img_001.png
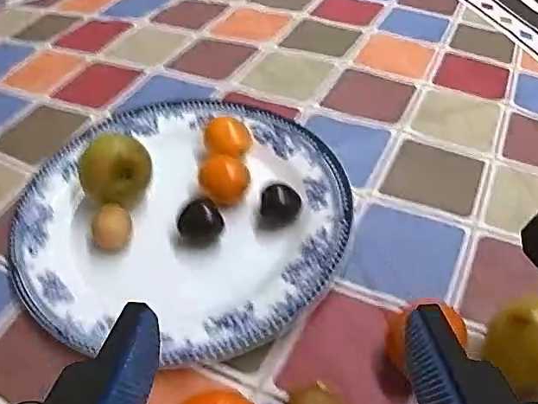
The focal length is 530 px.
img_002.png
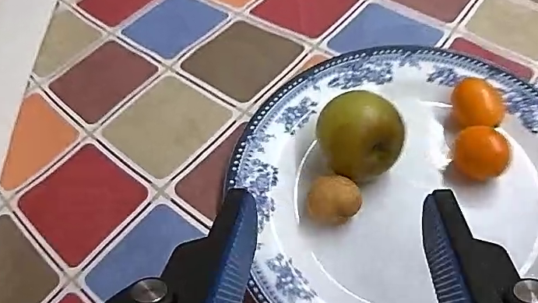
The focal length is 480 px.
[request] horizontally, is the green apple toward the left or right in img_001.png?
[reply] Left.
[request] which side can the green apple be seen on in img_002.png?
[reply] Right.
